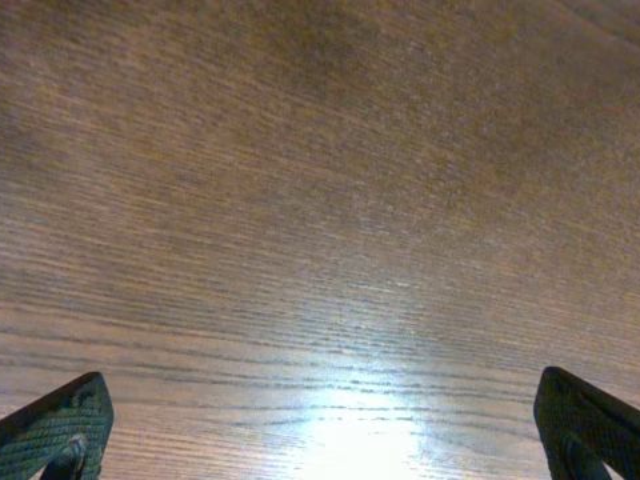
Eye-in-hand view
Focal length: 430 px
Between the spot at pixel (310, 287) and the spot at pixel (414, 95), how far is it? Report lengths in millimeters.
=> 73 millimeters
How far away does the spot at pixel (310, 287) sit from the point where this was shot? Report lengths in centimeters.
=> Depth: 15 centimeters.
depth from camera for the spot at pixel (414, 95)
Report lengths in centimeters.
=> The spot at pixel (414, 95) sits about 14 centimeters away.
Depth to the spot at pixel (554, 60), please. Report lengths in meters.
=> Depth: 0.15 meters.
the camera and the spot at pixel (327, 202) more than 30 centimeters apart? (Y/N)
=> N
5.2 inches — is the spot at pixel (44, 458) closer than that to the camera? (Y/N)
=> Y
